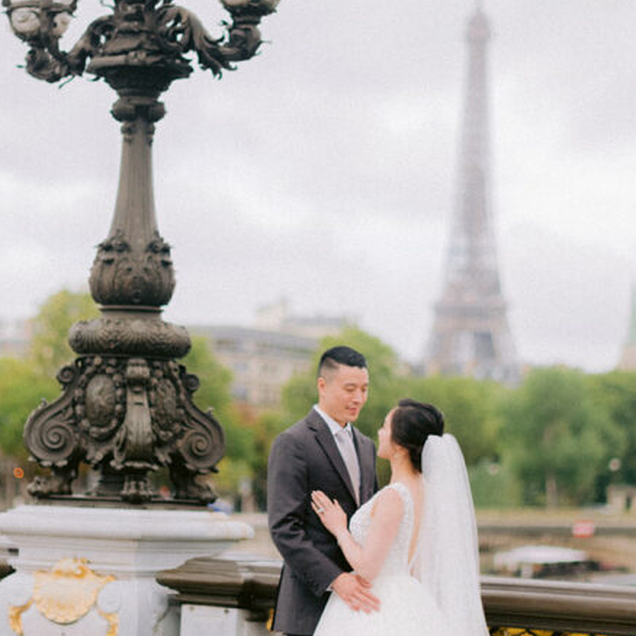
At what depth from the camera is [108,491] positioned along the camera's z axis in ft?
25.4

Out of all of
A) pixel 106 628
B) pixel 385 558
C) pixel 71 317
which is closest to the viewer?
pixel 385 558

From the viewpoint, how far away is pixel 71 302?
7431 centimetres

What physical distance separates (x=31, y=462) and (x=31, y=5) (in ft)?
7.23

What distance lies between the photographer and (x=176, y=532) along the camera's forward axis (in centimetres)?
754

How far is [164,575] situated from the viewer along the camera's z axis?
7.40m

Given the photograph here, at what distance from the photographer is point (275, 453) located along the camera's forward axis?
615 cm

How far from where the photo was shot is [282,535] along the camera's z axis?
19.9ft

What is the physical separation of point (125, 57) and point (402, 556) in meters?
2.99

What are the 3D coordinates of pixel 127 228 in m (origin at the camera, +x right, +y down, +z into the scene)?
(-0.88, -0.41, 7.88)

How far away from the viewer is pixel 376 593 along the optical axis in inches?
234

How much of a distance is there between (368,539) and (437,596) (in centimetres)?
33

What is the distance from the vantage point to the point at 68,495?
7798mm

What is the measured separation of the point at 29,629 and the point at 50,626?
12 centimetres

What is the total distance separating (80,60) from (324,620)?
325 centimetres

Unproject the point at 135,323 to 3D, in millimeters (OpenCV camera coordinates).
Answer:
(-817, 23, 7697)

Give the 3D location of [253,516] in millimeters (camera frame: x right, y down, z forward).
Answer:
(-2472, 7568, 65897)

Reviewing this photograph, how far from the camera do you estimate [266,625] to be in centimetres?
734

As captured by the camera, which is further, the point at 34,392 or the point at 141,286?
the point at 34,392

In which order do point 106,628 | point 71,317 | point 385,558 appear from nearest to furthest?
1. point 385,558
2. point 106,628
3. point 71,317

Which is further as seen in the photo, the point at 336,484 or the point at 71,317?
the point at 71,317

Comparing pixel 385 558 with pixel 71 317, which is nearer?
pixel 385 558

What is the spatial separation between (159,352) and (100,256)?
0.53 metres
